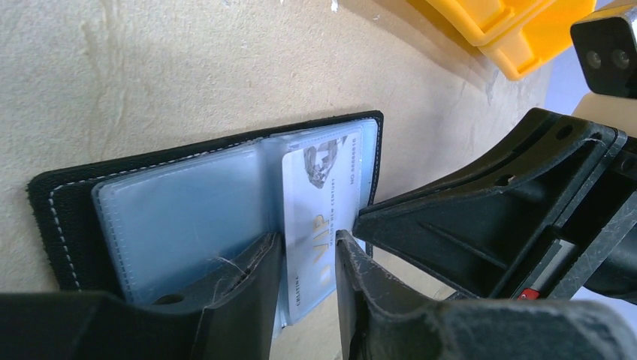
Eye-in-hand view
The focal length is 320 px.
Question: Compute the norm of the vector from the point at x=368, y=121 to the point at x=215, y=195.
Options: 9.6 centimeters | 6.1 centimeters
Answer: 9.6 centimeters

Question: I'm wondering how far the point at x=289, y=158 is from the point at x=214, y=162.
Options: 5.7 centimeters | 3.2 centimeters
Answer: 3.2 centimeters

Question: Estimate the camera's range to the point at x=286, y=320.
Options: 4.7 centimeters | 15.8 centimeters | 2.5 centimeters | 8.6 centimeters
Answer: 15.8 centimeters

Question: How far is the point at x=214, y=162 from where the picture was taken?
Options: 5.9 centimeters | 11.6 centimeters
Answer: 11.6 centimeters

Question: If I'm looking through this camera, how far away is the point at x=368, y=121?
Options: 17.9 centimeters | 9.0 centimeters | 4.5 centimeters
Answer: 17.9 centimeters

